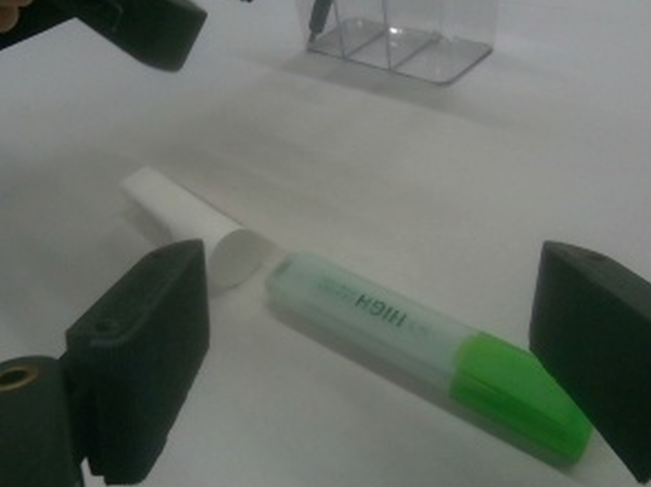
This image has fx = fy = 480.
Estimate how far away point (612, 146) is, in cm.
23.1
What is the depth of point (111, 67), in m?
0.401
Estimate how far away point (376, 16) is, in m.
0.292
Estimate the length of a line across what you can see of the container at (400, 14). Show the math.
Real span ≈ 12.7 cm
Edges: (307, 28), (495, 28)
Apparent span = 495 − 307 = 188 px
